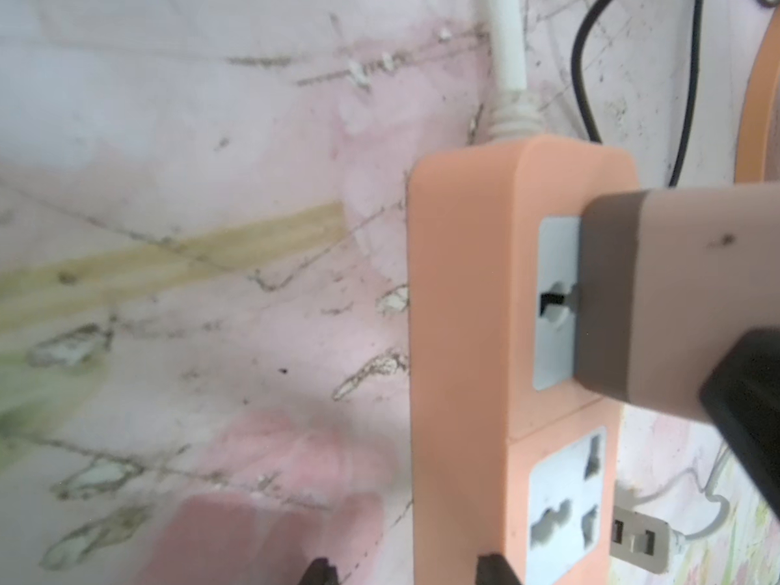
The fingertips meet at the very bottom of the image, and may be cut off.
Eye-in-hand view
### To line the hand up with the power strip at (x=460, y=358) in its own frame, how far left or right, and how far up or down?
1.2 centimeters to the right, 4.0 centimeters up.

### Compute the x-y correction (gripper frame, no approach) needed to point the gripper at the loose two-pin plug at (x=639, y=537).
9.5 centimeters to the right, 6.2 centimeters down.

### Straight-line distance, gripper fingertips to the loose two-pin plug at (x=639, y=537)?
About 12.9 centimeters.

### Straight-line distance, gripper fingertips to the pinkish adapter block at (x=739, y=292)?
About 8.2 centimeters.

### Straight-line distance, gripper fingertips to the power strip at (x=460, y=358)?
About 4.7 centimeters.

